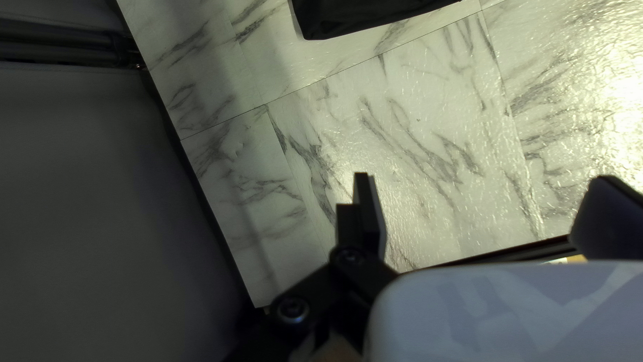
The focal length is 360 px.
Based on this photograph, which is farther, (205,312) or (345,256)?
(205,312)

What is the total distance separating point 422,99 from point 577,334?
0.445m

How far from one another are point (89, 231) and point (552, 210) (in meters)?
0.576

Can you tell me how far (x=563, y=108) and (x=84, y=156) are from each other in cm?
59.0

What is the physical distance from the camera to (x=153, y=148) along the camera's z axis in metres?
0.553

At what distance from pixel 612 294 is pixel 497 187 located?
1.470 feet

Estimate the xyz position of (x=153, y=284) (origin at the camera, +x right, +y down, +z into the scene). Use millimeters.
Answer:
(-225, 124, 478)

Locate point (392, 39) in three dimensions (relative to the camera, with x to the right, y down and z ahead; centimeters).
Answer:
(8.9, -19.3, 46.4)

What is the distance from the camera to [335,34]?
0.471 m

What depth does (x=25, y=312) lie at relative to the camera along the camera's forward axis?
343 millimetres

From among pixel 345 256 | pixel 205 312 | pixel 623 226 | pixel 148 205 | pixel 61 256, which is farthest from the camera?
pixel 205 312

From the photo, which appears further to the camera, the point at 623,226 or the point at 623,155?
the point at 623,155

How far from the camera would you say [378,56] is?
0.474 meters

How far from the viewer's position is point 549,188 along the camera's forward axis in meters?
0.467

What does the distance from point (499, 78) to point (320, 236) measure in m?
0.326

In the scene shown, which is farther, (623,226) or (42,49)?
(42,49)

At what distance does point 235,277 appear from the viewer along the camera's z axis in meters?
0.620

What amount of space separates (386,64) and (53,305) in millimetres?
467

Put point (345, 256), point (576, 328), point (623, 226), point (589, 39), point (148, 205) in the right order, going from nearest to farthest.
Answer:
1. point (576, 328)
2. point (345, 256)
3. point (623, 226)
4. point (589, 39)
5. point (148, 205)

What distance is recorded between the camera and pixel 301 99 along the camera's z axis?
0.512 metres

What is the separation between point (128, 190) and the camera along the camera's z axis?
1.601ft

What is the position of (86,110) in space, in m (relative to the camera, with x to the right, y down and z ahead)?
(-0.307, -0.104, 0.470)

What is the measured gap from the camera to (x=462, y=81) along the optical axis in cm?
45.8
